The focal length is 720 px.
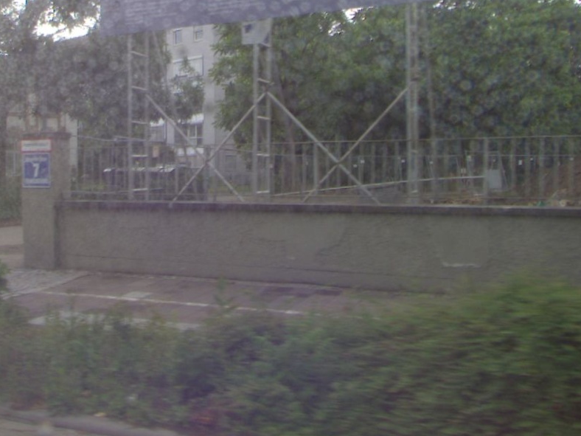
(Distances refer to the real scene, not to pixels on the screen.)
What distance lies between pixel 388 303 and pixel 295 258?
1.39 m

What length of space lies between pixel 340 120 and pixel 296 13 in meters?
33.8

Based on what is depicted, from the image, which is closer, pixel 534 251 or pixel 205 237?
pixel 534 251

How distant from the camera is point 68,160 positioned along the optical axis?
1054 cm

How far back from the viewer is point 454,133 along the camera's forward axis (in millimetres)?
48003

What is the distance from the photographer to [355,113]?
44609 mm

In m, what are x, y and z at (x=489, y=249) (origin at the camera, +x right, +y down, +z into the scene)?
(2.12, 0.32, 8.55)

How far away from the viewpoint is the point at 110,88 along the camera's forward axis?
78.0ft

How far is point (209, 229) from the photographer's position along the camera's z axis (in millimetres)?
9592

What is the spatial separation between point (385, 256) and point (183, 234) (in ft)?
8.73

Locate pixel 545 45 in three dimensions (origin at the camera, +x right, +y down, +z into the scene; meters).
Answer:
(9.93, -6.66, 30.94)

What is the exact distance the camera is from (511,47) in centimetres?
3094

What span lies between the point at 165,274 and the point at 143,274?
35 cm

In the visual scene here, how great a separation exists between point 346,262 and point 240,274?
138cm

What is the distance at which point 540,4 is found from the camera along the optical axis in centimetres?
3281

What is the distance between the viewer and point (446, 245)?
8.70 meters

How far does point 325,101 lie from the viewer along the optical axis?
3867 cm

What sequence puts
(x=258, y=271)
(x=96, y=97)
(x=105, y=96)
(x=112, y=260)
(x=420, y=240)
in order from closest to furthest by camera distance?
(x=420, y=240)
(x=258, y=271)
(x=112, y=260)
(x=96, y=97)
(x=105, y=96)

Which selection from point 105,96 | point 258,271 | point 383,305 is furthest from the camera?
point 105,96

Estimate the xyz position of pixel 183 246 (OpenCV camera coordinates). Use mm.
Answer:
(-1452, 375, 9735)

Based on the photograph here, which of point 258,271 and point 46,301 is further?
point 258,271

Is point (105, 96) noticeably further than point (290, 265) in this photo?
Yes

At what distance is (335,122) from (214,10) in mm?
35598
